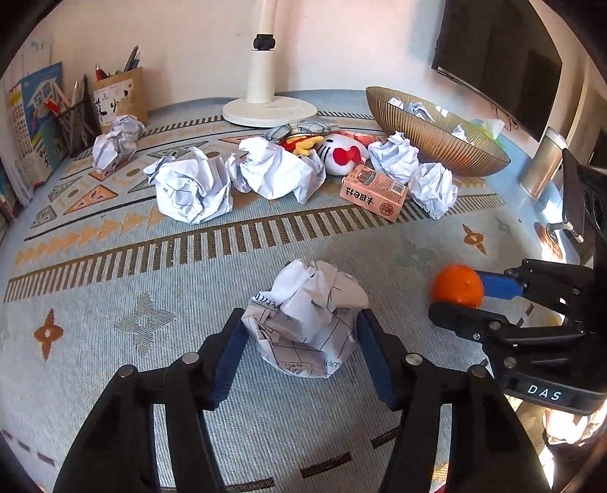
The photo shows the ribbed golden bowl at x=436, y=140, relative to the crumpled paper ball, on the right.
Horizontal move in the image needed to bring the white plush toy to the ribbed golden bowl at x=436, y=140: right.
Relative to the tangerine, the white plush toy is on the left in the image.
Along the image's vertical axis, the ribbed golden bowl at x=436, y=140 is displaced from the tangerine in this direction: up.
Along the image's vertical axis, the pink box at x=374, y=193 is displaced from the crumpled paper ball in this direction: up.
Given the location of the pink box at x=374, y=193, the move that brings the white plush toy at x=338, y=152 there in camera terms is 1.1 in right, 1.6 in down and 0.4 in back.
